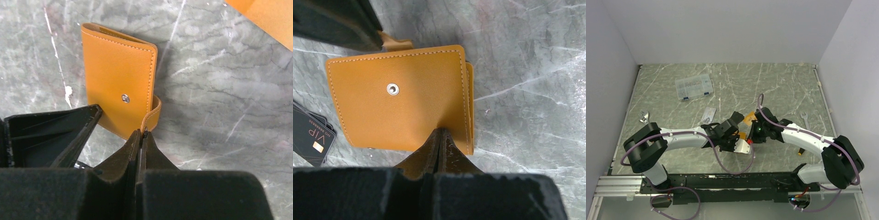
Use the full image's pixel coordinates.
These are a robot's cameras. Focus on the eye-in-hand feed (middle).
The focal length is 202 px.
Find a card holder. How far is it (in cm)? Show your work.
Pixel: (398, 99)
Opposite edges: (333, 101), (473, 100)
Size in the image = √((473 − 333)² + (101 − 100)²) = 140 px
Actual size ≈ 10.6 cm
Distance from the camera = focal length × actual size / size in the image = 202 × 10.6 / 140 = 15.3 cm
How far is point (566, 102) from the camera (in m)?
0.135
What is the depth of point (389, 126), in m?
0.153
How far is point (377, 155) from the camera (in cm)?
18.9
